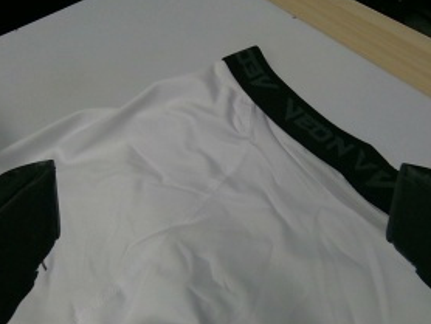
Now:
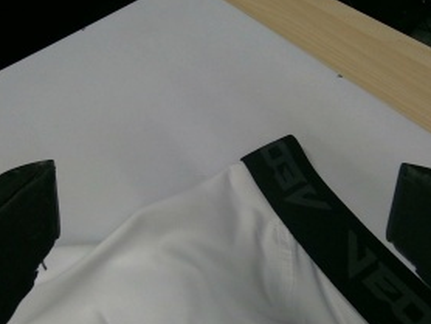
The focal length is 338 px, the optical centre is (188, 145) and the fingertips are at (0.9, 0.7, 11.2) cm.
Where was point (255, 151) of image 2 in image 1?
[232, 54]
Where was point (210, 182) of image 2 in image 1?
[200, 70]
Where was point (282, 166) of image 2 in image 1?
[249, 64]
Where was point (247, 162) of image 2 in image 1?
[226, 60]
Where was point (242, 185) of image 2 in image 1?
[222, 73]
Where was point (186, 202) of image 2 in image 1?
[185, 80]
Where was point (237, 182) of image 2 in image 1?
[219, 71]
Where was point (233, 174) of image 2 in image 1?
[216, 67]
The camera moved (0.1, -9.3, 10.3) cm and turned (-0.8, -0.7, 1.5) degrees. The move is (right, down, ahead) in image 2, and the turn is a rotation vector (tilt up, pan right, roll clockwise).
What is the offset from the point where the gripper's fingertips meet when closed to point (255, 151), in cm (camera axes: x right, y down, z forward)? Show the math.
In image 1: (232, 54)
Lens distortion: small
Without the rotation = (232, 54) rotated by (0.8, 0.7, -1.5) degrees = (234, 48)
Disparity in y = 48 - 151 = -103 px
Pixels from centre = 48 - 145 = -97 px
Depth = (focal length * move down - pixels from centre * move ahead) / disparity = (338 * (-9.3) - (-97) * 10.3) / (-103) = (-3143.4 - (-999.1)) / (-103) = -2144.3 / (-103) = 20.8 cm
Right of the camera = (x - centre x) * depth / focal length = (255 - 188) * 20.8 / 338 = 4.1 cm
Down from the camera = (y - centre y) * depth / focal length = (151 - 145) * 20.8 / 338 = 0.4 cm
Offset = (right, down, depth) - fingertips = (4.1, 0.4, 20.8) - (0.9, 0.7, 11.2) = (3.2, -0.3, 9.6) cm
Between the fingers? no
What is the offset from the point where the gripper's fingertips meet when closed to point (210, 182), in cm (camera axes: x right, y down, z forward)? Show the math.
In image 1: (200, 70)
Lens distortion: small
Without the rotation = (200, 70) rotated by (0.8, 0.7, -1.5) degrees = (202, 65)
Disparity in y = 65 - 182 = -117 px
Pixels from centre = 65 - 145 = -80 px
Depth = (focal length * move down - pixels from centre * move ahead) / disparity = (338 * (-9.3) - (-80) * 10.3) / (-117) = (-3143.4 - (-824)) / (-117) = -2319.4 / (-117) = 19.8 cm
Right of the camera = (x - centre x) * depth / focal length = (210 - 188) * 19.8 / 338 = 1.3 cm
Down from the camera = (y - centre y) * depth / focal length = (182 - 145) * 19.8 / 338 = 2.2 cm
Offset = (right, down, depth) - fingertips = (1.3, 2.2, 19.8) - (0.9, 0.7, 11.2) = (0.4, 1.5, 8.6) cm
Between the fingers? no
